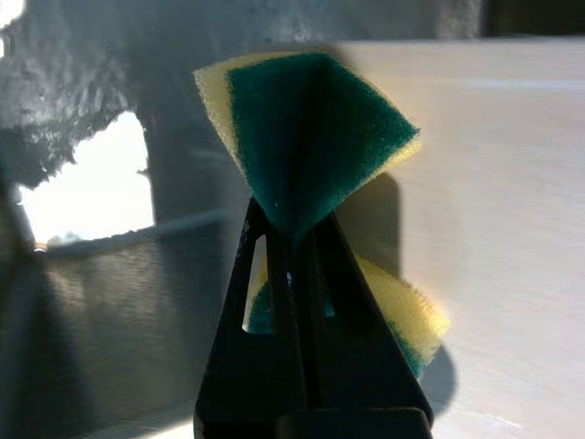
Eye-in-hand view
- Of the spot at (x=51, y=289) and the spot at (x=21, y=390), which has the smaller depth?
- the spot at (x=21, y=390)
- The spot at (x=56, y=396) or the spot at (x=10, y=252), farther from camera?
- the spot at (x=10, y=252)
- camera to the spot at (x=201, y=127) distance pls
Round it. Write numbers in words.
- thirty-nine centimetres
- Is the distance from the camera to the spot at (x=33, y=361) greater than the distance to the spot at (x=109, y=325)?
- no
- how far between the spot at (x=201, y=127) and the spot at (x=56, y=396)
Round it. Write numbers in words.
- twenty-five centimetres
